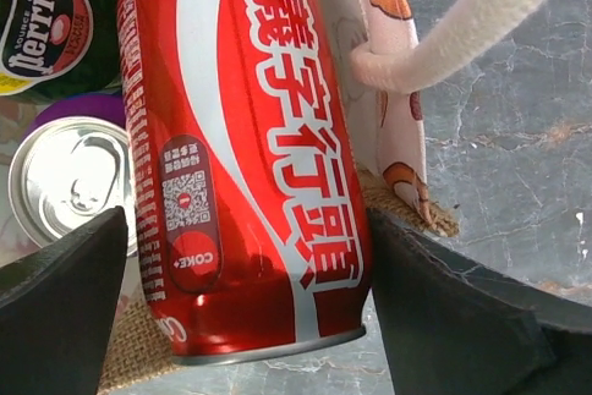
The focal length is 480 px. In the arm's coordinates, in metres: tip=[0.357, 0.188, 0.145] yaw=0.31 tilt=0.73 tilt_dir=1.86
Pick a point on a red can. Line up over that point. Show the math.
Red can: at (244, 144)
Going straight down, the gripper lands at: (243, 224)
Gap right in the image ≈ 0.000 m
Gap up in the image ≈ 0.028 m
Image right, in the arm's axes = (cos(yaw), sin(yaw)) = (cos(0.31), sin(0.31)) = (0.952, 0.305)
Image up, in the arm's axes = (-sin(yaw), cos(yaw)) = (-0.305, 0.952)
Move = gap right × image right + gap up × image up = 0.000 × (0.952, 0.305) + 0.028 × (-0.305, 0.952) = (-0.009, 0.027) m
Goal = tip + move = (0.357, 0.188) + (-0.009, 0.027) = (0.348, 0.215) m
Length of the move = √((-0.009)² + 0.027²) = 0.028 m
Lined up before moving (within 0.02 m)? 0.028 ≥ 0.02, so no
